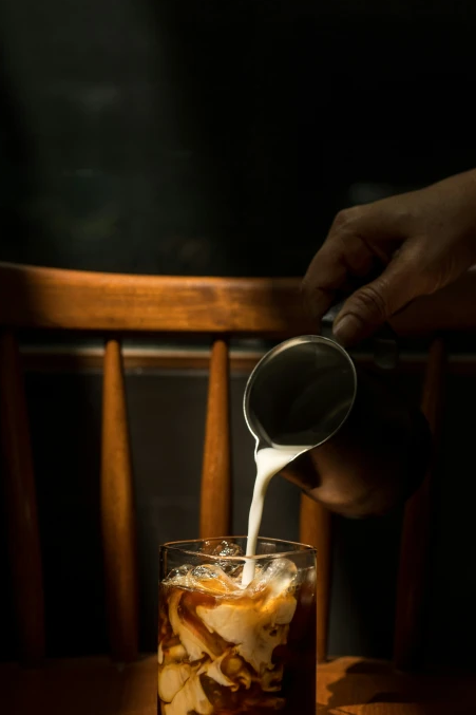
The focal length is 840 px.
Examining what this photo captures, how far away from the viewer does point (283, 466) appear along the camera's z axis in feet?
1.73

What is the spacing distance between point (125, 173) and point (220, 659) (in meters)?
0.65

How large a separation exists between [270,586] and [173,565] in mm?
67

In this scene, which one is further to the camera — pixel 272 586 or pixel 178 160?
pixel 178 160

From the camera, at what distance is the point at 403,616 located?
736 mm

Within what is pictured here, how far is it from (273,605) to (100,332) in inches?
14.1

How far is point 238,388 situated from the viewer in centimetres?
100

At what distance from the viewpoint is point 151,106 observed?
1.00 m

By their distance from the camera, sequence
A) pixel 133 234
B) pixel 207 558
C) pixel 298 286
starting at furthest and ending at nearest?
pixel 133 234 > pixel 298 286 > pixel 207 558

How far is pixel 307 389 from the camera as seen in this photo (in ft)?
1.89

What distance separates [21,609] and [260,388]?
1.03 ft

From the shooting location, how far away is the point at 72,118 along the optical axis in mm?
997

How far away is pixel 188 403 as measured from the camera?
989 millimetres

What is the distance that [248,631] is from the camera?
1.58 ft

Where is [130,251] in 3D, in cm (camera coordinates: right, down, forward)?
(-13, -12, 98)

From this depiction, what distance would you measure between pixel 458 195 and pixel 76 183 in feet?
1.65

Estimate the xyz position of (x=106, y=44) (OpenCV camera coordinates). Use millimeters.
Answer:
(-159, -376, 1002)

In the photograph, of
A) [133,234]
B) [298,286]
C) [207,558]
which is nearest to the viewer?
[207,558]

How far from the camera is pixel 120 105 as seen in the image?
3.28ft

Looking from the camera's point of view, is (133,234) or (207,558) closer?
(207,558)

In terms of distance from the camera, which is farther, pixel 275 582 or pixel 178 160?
pixel 178 160

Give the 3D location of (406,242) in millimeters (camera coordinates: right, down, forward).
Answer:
(128, -87, 634)

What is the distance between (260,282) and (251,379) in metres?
0.23
